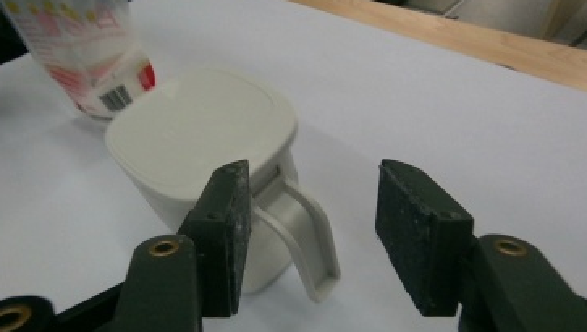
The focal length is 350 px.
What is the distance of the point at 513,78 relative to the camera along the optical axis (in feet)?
1.034

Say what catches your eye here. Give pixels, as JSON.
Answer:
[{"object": "flat lid", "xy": [206, 127]}]

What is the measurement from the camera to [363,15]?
0.471m

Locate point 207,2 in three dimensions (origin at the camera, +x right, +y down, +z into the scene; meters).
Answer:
(-0.128, -0.243, 0.523)

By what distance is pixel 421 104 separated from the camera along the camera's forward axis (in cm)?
31.1

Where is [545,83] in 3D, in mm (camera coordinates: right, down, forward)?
(217, -71, 305)

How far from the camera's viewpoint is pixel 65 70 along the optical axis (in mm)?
303

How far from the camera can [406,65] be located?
13.80 inches

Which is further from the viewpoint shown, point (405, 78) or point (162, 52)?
point (162, 52)

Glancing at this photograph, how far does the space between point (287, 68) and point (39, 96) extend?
30.1 centimetres

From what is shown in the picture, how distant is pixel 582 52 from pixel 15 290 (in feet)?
1.781

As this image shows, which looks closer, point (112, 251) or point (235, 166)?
point (235, 166)

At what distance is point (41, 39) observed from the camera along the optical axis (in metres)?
0.287

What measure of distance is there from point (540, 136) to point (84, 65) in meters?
0.367

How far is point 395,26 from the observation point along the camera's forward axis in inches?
17.35

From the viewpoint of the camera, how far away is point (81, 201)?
0.295 m

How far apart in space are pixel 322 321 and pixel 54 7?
0.955ft
